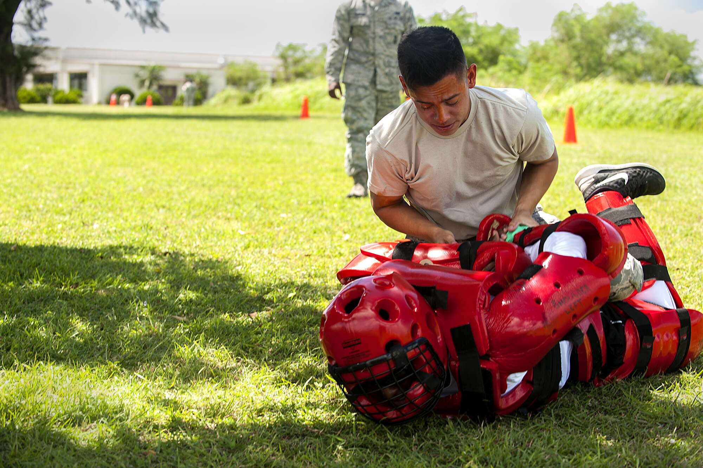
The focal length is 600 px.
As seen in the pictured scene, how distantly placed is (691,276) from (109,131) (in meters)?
14.1

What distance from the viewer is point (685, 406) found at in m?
2.44

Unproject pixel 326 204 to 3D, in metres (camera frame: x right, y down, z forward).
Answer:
(-0.28, -0.32, 6.56)

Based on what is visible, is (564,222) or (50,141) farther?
(50,141)

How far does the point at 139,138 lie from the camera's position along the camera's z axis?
527 inches

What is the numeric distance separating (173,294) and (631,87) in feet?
63.6

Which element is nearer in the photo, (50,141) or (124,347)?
(124,347)

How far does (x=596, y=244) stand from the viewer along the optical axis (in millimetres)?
2404

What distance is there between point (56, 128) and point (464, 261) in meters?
15.4

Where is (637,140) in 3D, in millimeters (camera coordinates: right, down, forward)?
(6589, -2163, 13859)

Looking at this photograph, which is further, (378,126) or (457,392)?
(378,126)

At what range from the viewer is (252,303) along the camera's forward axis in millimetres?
3672

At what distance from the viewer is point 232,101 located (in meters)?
37.2

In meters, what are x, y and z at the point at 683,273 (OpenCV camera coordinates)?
(2.29, 0.27, 4.14)

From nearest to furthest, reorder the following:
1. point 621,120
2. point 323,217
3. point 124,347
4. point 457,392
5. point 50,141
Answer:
1. point 457,392
2. point 124,347
3. point 323,217
4. point 50,141
5. point 621,120

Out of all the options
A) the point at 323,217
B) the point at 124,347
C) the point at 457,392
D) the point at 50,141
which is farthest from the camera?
the point at 50,141

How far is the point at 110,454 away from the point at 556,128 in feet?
56.2

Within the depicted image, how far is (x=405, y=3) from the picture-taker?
7.45 metres

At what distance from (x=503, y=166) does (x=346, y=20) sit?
15.7ft

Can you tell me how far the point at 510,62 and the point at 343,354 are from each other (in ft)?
133

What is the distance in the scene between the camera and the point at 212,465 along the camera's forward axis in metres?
2.09

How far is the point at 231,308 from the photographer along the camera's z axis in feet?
11.7

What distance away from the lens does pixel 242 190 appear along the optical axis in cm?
738
